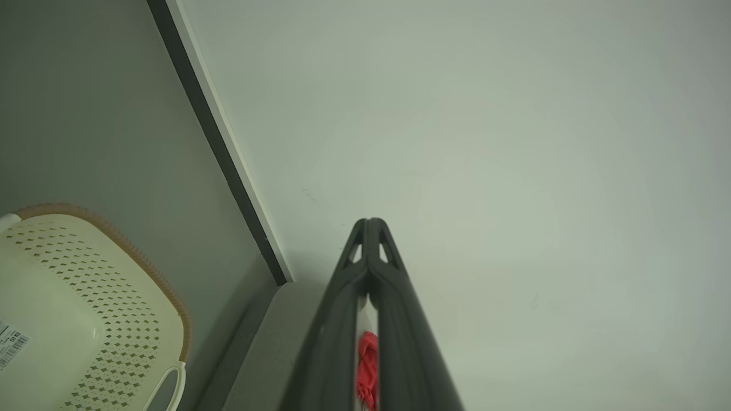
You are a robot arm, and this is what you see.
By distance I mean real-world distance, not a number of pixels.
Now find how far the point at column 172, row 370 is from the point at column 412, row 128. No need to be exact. Around 61 centimetres.
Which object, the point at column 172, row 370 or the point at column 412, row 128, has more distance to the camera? The point at column 412, row 128.
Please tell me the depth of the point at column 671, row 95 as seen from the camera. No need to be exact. Around 50 centimetres.
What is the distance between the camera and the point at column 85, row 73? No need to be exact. Around 39 centimetres.
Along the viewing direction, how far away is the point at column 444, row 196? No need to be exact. Around 69 centimetres.
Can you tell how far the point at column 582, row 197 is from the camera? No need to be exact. Around 65 centimetres.
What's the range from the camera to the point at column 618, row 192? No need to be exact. Around 63 centimetres.
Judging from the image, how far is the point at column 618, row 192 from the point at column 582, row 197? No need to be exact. Around 8 centimetres.
